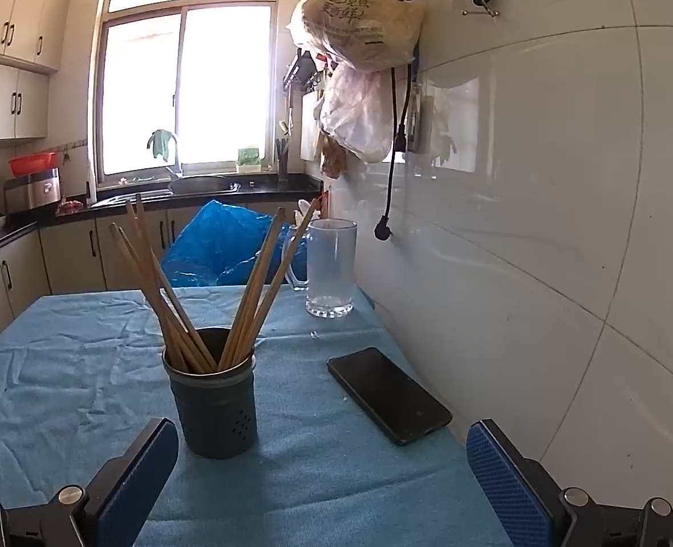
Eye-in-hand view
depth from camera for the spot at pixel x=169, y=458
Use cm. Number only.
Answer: 9.3
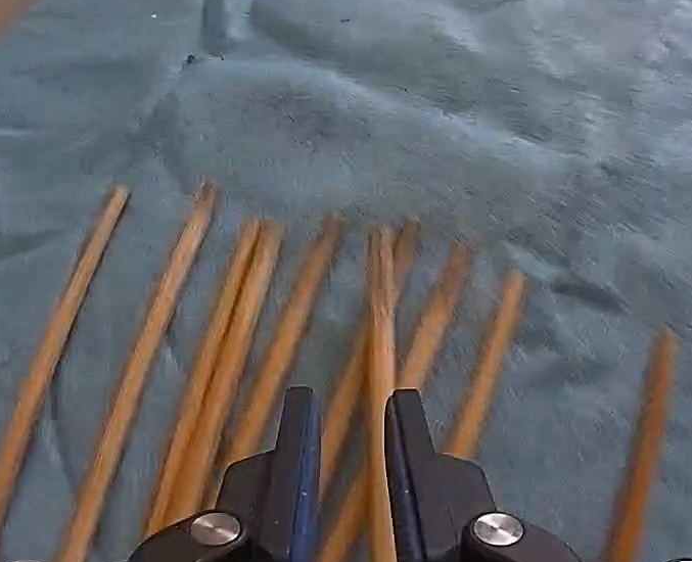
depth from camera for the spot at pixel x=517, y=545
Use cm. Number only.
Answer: 7.6
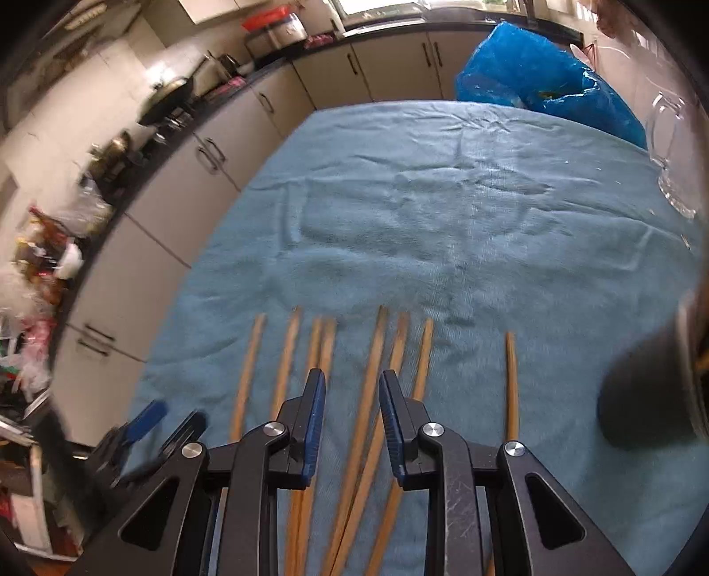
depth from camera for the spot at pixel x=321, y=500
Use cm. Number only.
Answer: 14.9
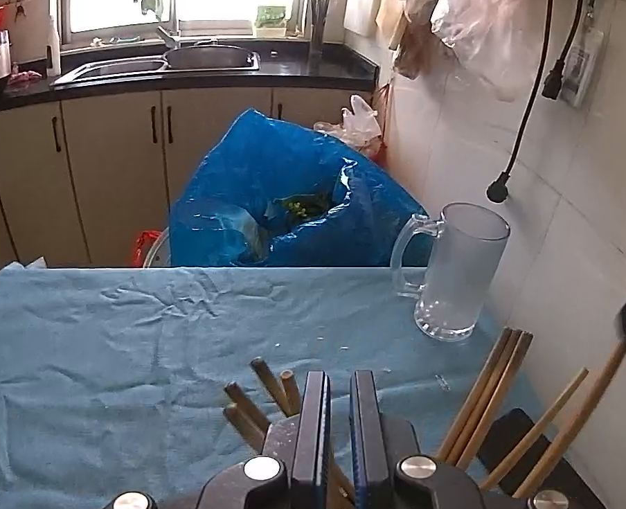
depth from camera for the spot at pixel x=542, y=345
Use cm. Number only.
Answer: 57.5
